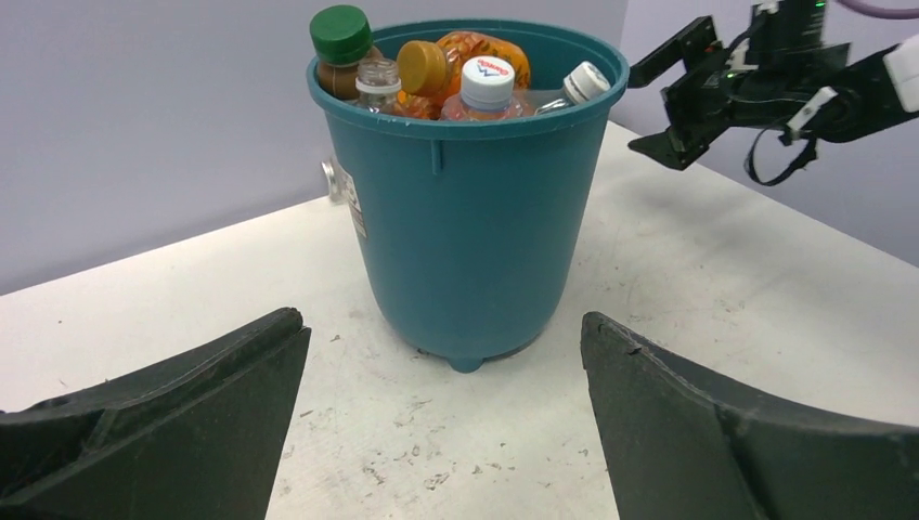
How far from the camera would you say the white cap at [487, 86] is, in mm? Approximately 272 millimetres
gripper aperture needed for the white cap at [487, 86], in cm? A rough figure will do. Approximately 3 centimetres
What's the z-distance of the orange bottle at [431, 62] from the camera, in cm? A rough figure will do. Approximately 35 centimetres
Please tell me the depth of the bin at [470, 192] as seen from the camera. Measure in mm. Approximately 312 millimetres
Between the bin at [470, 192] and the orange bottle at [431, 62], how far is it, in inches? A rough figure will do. Approximately 4 inches
